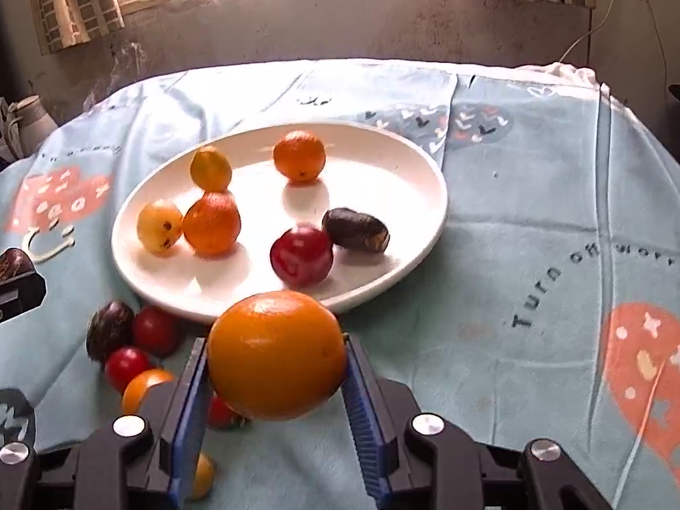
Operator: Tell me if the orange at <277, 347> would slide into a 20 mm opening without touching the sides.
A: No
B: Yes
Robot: A
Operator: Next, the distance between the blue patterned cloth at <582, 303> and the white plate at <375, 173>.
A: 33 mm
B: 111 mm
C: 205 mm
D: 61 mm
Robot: C
